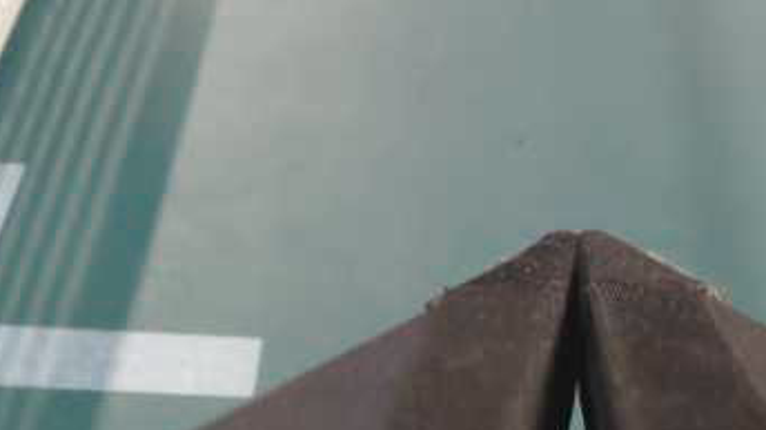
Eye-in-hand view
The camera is twenty-six centimetres above the table.
